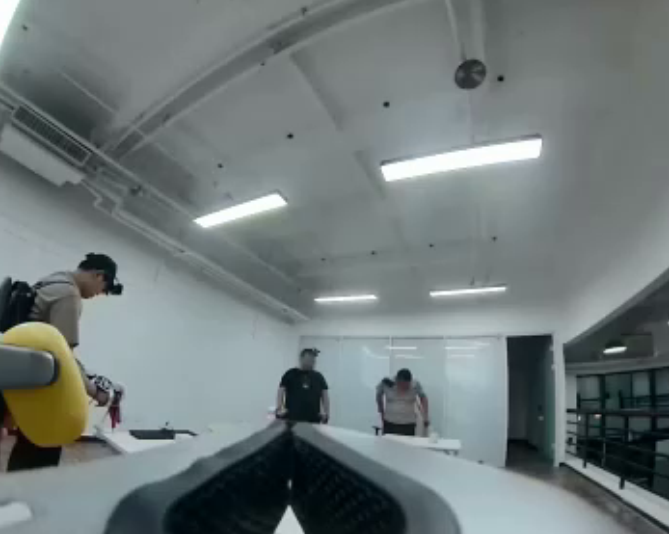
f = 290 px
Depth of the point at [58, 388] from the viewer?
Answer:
0.13 metres.
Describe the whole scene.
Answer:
This is a wide view of a white room with long lights on the ceiling, seen from just above a white surface with dark gripper fingers at the bottom. Three people are standing at or near tables, one on the left and two further back. There is an open doorway at the back and a dark railing on the right.
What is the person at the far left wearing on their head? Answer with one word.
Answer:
Cap
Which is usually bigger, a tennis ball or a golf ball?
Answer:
A tennis ball
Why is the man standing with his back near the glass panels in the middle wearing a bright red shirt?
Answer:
His shirt is black, not red.
